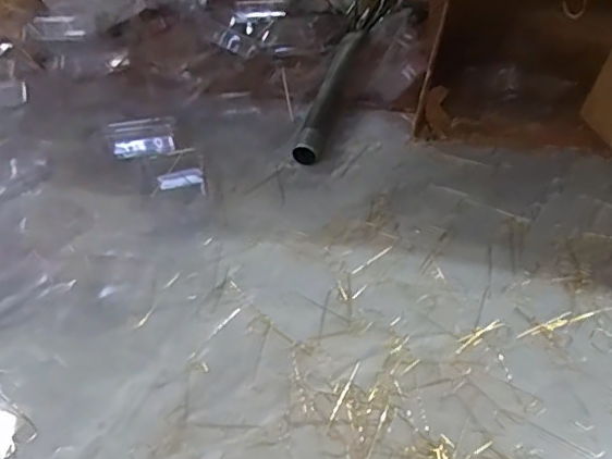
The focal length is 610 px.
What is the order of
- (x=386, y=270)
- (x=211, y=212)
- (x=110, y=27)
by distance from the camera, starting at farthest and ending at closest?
(x=110, y=27), (x=211, y=212), (x=386, y=270)

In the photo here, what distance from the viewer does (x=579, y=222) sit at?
515 mm

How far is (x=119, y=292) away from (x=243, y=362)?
116 millimetres

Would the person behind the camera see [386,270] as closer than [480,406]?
No

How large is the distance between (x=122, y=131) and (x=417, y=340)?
0.354 m

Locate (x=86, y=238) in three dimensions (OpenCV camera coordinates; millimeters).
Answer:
(-176, 7, 491)

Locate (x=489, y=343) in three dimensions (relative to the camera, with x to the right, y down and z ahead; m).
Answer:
(0.126, 0.078, 0.420)

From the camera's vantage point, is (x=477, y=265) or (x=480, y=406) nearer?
(x=480, y=406)

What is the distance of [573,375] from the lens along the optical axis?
0.401 meters

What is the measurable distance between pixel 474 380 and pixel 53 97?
0.484 metres

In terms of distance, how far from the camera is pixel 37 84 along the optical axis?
0.598m

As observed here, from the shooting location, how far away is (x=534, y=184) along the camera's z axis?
1.813ft

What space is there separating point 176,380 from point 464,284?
0.724ft

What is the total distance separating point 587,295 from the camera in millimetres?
450

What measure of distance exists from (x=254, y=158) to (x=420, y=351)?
263 millimetres

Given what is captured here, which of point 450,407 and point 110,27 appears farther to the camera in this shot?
point 110,27

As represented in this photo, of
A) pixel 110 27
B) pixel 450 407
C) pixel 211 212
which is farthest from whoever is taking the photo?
pixel 110 27

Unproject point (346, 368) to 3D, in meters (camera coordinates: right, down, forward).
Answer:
(0.027, 0.092, 0.406)

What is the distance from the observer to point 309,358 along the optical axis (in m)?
0.413

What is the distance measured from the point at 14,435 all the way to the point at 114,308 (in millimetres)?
109

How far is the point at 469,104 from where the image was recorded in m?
0.624

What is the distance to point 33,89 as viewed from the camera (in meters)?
0.597

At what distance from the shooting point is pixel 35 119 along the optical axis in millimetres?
610
